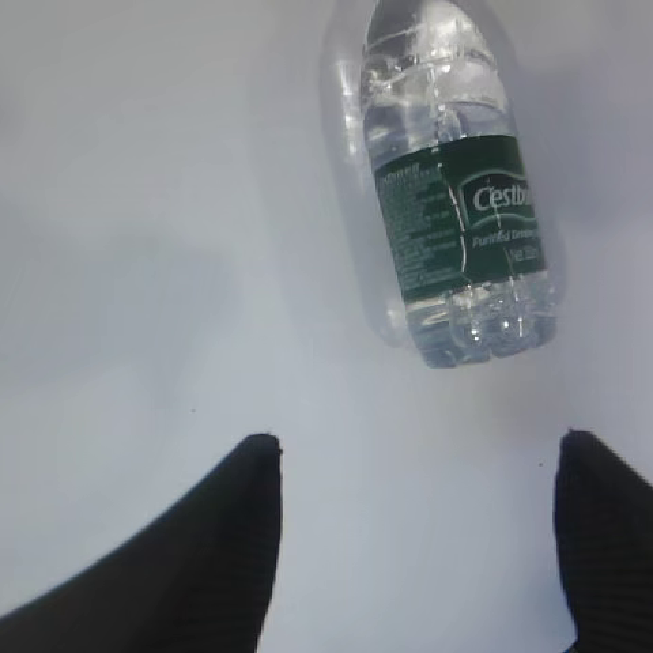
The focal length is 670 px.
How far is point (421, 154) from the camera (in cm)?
24.6
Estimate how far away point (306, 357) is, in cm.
29.8
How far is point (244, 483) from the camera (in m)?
0.097
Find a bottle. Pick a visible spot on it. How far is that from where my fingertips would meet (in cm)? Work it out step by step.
Where the fingertips would meet: at (418, 481), depth ≈ 12.0 cm
Bottle: at (440, 132), depth ≈ 24.5 cm
Ahead = object depth - fingertip depth = 24.5 - 12.0 = 12.5 cm
Right of the fingertips ≈ 1.0 cm
Down from the fingertips ≈ -9.5 cm
Distance = √(ahead² + right² + down²) = √(12.5² + 1.0² + (-9.5)²) = 15.7 cm
